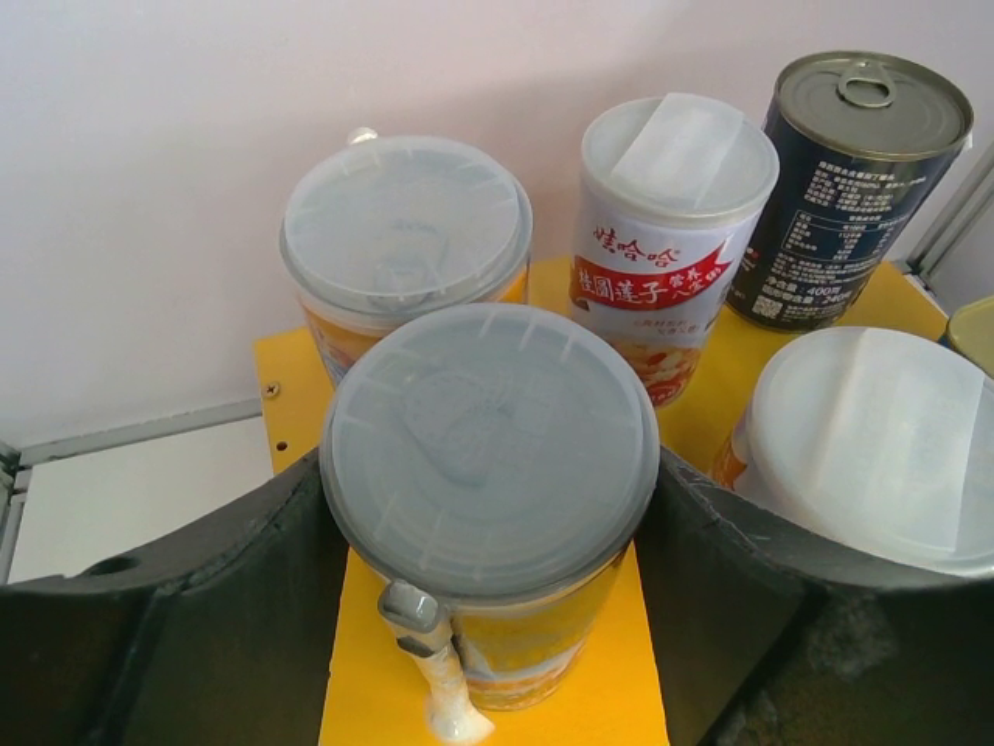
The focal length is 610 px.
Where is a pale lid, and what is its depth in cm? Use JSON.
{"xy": [491, 439], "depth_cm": 11.3}
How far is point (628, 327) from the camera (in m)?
0.24
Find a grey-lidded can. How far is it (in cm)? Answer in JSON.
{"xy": [867, 128], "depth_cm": 23.7}
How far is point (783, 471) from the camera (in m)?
0.14
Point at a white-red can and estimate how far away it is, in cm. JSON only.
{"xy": [677, 170], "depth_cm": 19.8}
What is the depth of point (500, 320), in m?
0.13
